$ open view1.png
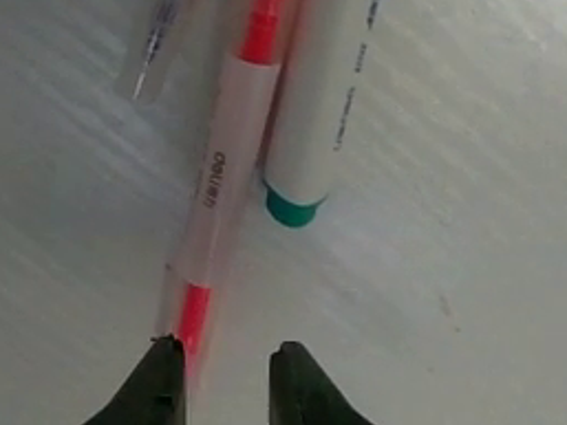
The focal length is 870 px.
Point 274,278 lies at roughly 18.0 cm from the camera.
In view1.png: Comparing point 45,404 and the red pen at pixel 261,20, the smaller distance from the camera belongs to the red pen at pixel 261,20.
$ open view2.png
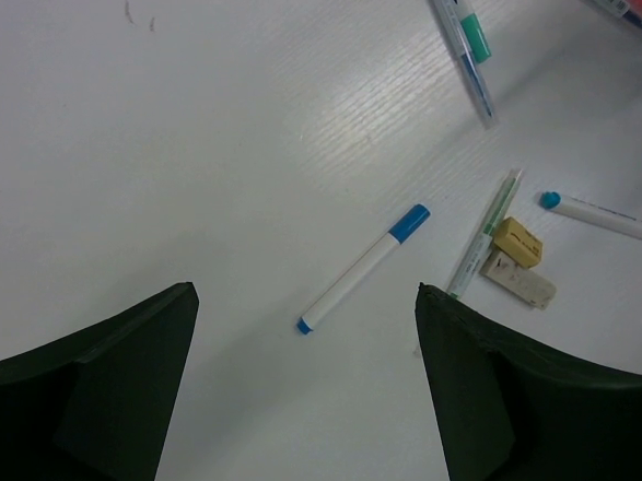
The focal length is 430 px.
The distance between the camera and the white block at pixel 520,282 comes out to 30.7 cm.
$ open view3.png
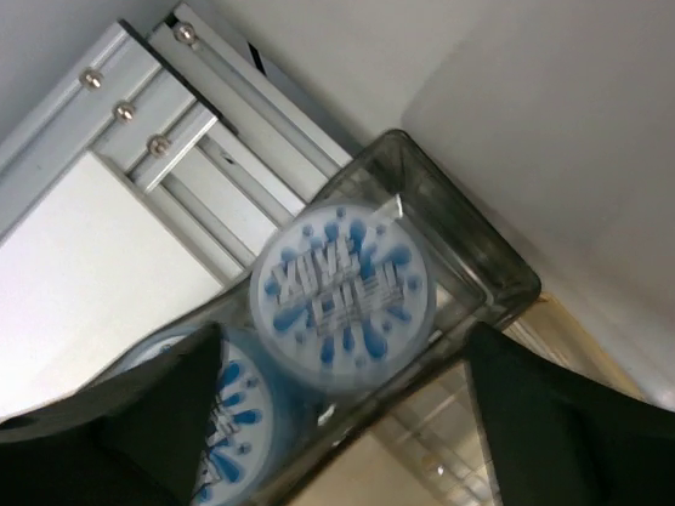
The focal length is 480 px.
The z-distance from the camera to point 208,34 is 31.1 cm.
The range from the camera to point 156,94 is 27.9 cm.
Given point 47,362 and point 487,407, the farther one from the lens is point 47,362.
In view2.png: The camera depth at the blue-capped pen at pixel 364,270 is 30.3 cm.
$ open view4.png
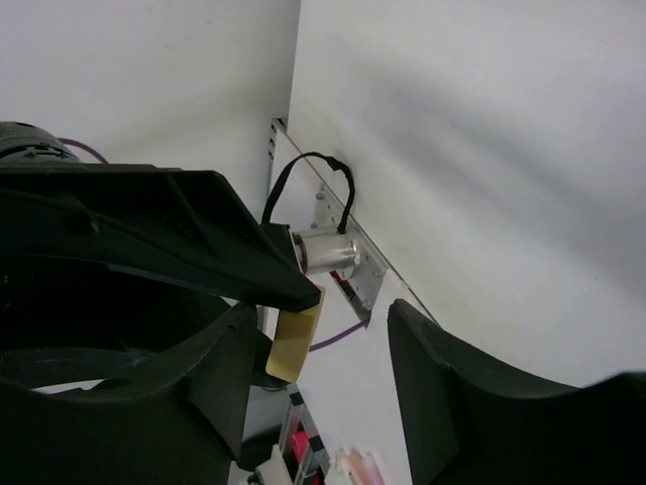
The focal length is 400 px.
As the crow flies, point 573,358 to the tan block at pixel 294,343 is 26.4 cm.
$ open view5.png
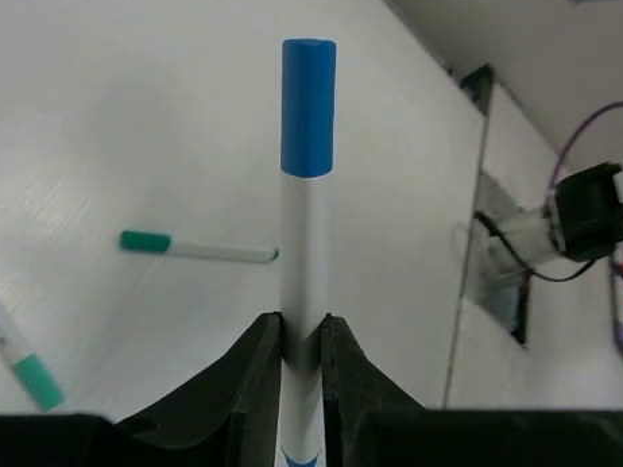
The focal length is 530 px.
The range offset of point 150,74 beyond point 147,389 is 8.3 cm.
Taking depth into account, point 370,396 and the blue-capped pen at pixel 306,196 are 5.4 cm apart.
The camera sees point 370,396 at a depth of 8.6 cm.
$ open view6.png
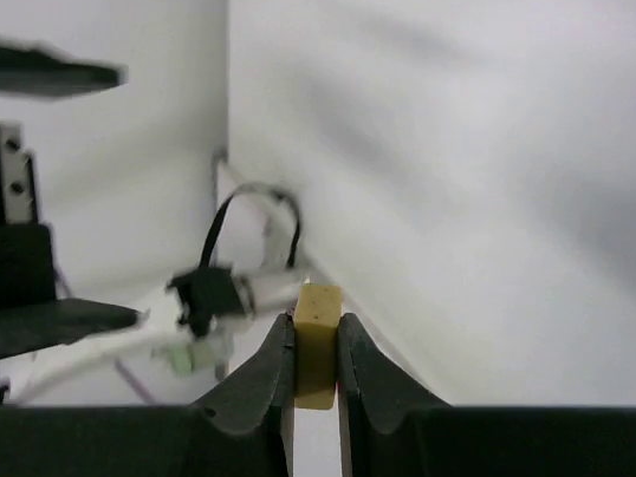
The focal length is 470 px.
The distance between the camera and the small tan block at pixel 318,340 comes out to 12.6 cm.
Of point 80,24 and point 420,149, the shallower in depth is point 420,149.
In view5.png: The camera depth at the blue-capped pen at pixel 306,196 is 12.5 cm.
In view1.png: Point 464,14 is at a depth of 15.1 cm.
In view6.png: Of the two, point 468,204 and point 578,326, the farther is point 468,204.
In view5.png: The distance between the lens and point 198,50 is 44.5 cm.
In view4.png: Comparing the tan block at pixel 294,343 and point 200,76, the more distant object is point 200,76.
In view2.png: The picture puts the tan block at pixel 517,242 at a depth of 29.3 cm.
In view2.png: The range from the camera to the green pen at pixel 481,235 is 30.8 cm.
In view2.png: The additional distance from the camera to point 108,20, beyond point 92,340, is 18.1 cm.
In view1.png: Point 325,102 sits 15.2 cm from the camera.
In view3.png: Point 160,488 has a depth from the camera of 9.6 cm.
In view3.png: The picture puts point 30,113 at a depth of 28.9 cm.
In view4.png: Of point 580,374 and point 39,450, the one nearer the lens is point 39,450.
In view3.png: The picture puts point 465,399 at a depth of 22.7 cm.
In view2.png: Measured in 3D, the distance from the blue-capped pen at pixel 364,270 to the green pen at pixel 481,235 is 8.9 cm.
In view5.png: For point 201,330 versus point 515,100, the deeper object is point 515,100.
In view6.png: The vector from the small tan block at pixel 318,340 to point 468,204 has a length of 26.1 cm.
